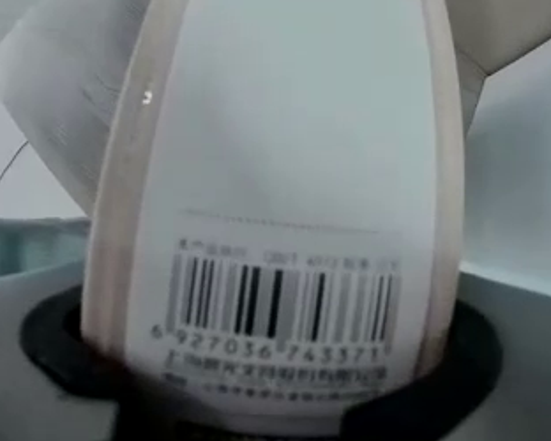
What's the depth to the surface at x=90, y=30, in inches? Looks like 9.3 inches.
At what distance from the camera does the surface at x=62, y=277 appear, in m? It's about 0.069 metres away.
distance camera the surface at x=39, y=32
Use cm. 22.9 centimetres.
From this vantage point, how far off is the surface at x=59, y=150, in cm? Estimated at 25.6 centimetres.
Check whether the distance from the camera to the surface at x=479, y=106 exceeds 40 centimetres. nope
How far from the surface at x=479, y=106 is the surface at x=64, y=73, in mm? That's roughly 534 millimetres.
